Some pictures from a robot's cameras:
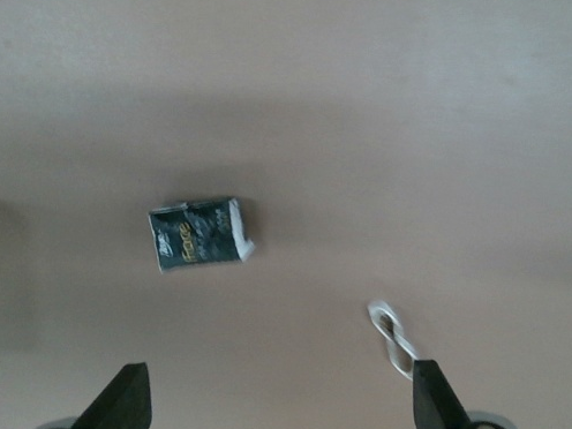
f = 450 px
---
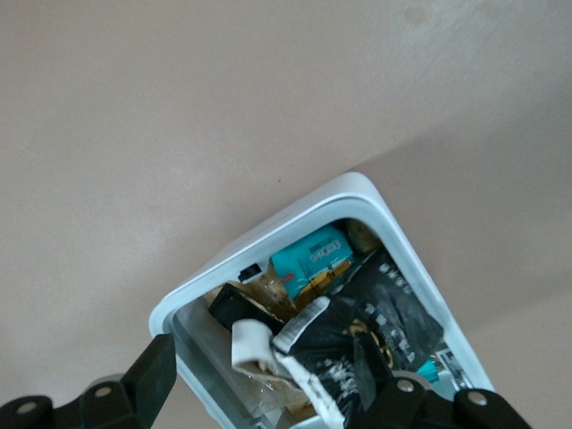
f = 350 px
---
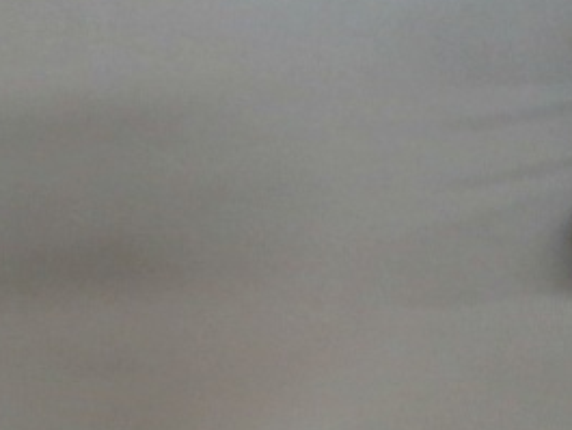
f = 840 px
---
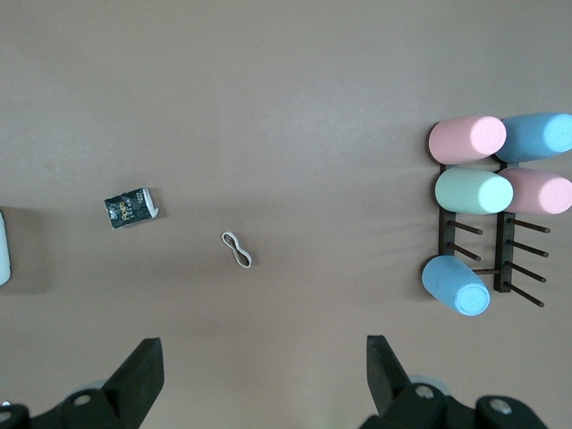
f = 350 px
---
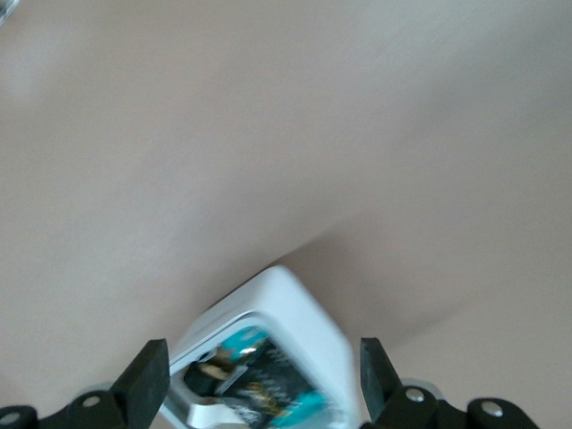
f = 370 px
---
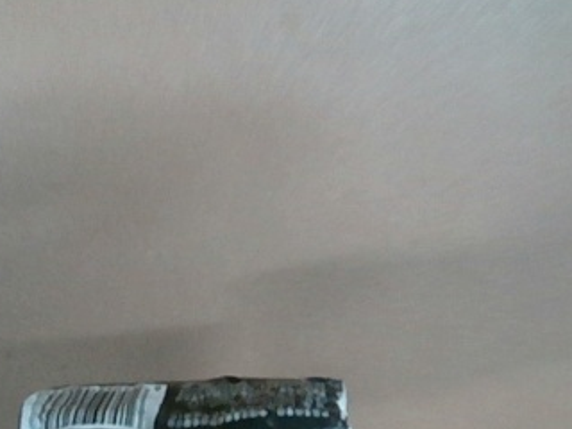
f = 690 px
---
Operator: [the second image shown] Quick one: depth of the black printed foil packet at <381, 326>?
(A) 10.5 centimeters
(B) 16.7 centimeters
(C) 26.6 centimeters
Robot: B
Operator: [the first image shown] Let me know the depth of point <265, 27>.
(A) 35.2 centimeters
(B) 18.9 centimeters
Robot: A
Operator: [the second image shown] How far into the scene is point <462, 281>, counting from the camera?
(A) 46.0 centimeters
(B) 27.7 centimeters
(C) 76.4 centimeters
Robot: B
